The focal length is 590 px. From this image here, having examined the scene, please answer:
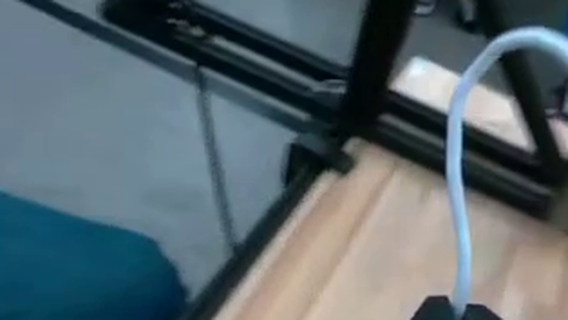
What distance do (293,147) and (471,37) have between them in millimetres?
1864

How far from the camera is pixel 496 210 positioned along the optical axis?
51.7 centimetres

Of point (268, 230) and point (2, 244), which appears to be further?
point (2, 244)

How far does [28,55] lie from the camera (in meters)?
1.808

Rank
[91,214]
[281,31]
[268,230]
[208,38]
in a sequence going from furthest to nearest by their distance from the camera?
1. [281,31]
2. [91,214]
3. [208,38]
4. [268,230]

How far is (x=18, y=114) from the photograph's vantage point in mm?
1630

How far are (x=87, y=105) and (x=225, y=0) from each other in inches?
27.01

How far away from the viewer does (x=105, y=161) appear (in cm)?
154.5

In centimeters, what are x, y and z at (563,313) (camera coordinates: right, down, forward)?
(22.8, 12.5, 43.8)

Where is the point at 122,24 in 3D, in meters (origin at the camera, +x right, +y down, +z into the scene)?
(-0.152, -0.130, 0.630)

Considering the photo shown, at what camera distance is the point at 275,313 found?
0.412m

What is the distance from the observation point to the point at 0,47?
1.812 metres

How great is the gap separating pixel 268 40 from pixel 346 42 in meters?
1.478

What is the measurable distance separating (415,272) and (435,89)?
10.16 inches

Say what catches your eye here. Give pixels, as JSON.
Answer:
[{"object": "cord", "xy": [462, 255]}]

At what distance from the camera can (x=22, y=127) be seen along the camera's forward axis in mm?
1600

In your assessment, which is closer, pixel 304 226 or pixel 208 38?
pixel 304 226

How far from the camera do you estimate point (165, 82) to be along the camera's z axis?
180.2cm
